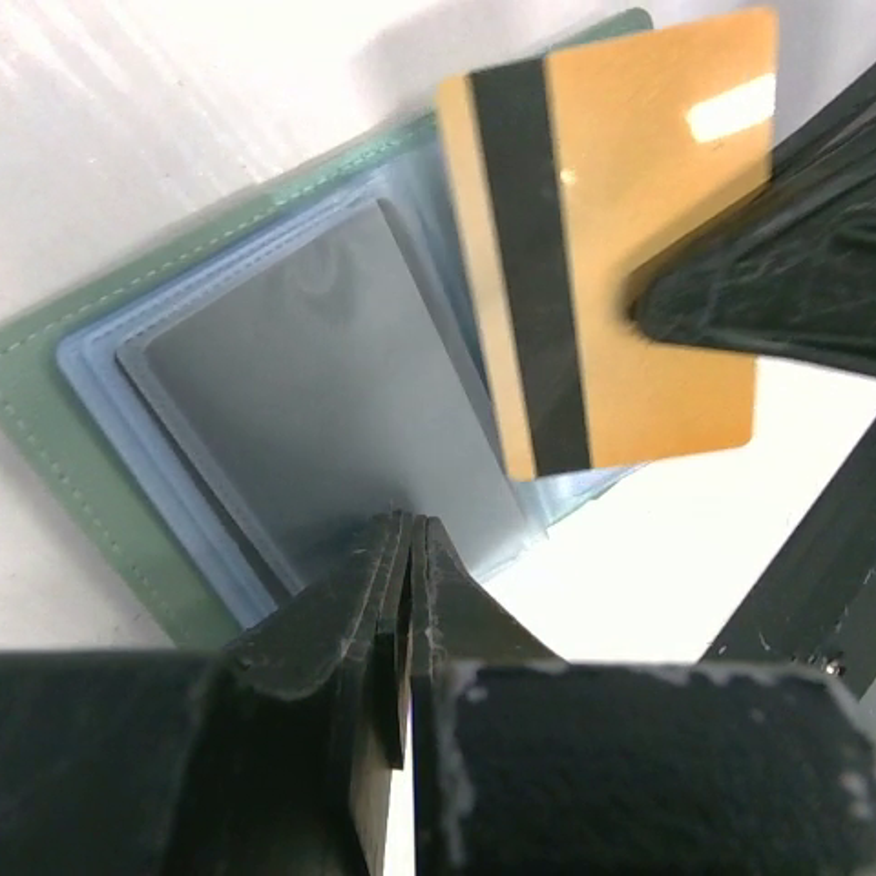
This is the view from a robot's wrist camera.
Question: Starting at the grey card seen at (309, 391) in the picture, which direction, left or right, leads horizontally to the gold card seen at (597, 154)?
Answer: right

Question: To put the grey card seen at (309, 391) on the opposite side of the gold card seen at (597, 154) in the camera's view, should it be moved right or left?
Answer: right

